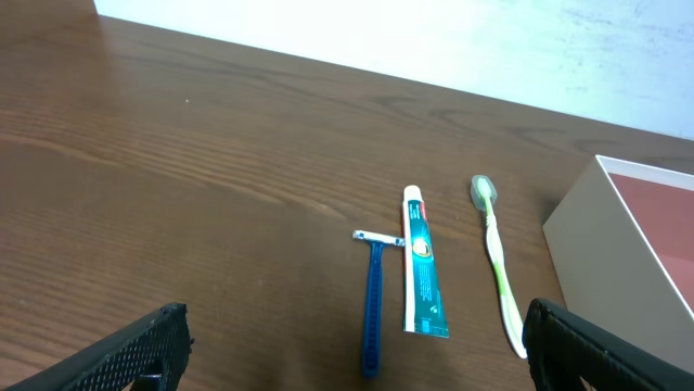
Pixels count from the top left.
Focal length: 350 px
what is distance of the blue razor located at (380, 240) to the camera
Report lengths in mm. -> 301
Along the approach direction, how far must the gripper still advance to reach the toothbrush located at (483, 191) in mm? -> 252
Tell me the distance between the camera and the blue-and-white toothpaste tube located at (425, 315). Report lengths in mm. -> 256
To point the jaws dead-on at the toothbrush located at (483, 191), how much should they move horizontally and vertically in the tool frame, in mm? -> right by 135; down by 80
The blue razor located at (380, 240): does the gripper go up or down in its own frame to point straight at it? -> down
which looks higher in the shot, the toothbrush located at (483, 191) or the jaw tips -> the toothbrush located at (483, 191)
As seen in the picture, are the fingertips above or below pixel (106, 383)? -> above
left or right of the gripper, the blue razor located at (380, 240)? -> right
